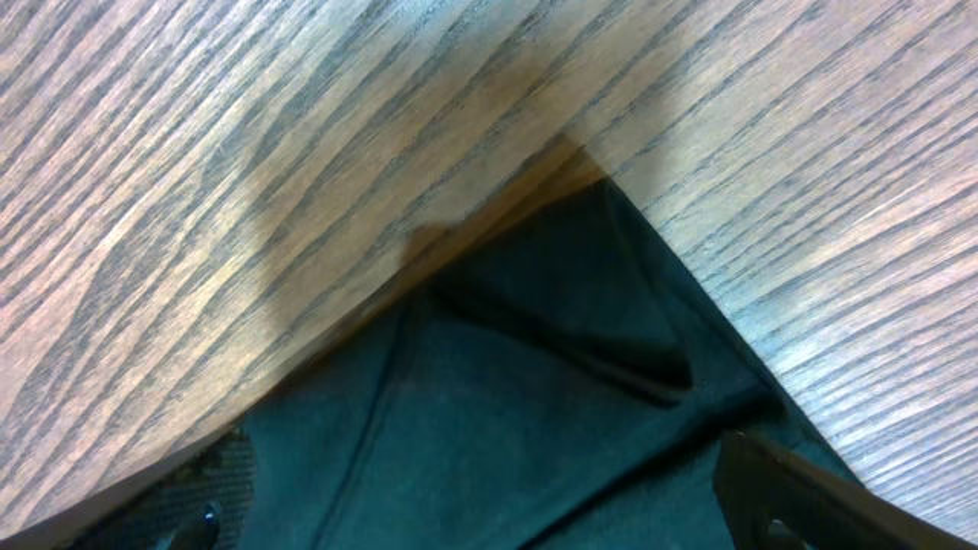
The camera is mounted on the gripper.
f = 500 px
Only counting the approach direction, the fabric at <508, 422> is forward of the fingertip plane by 5.0 centimeters.
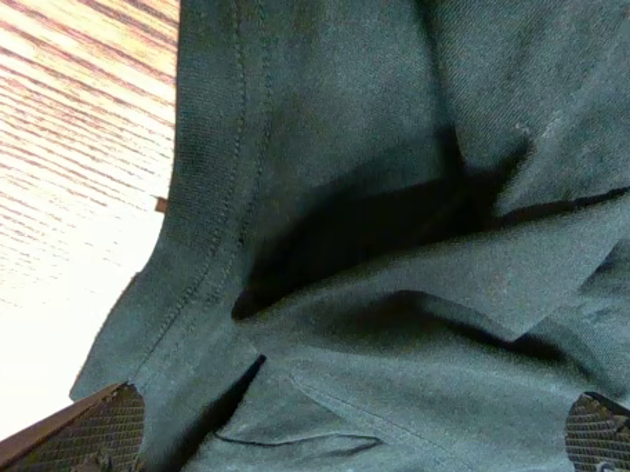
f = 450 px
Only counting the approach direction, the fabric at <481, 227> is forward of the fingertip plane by 6.6 centimeters.
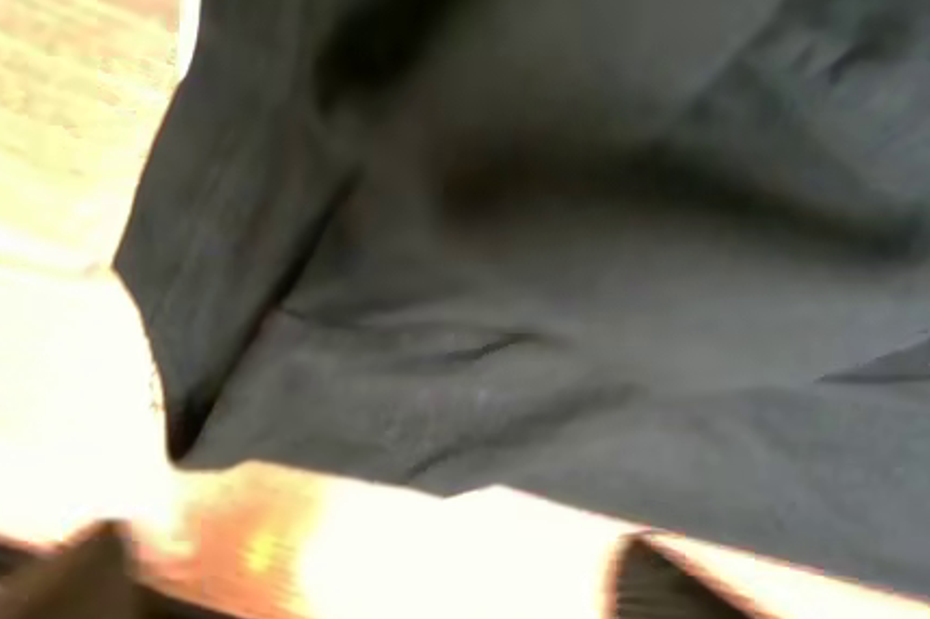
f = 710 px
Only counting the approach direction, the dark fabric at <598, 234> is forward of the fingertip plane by 11.5 centimeters.
